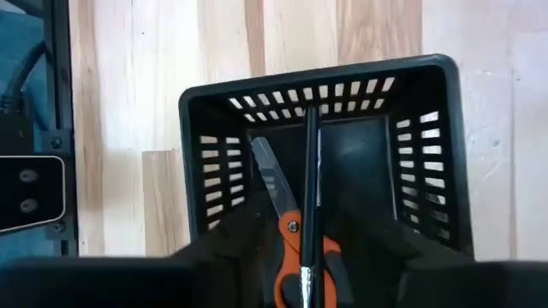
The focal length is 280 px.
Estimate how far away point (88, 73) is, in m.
0.193
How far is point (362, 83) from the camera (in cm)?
11.4
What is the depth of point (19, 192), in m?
0.161
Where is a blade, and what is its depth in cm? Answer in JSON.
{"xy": [272, 175], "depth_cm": 15.8}
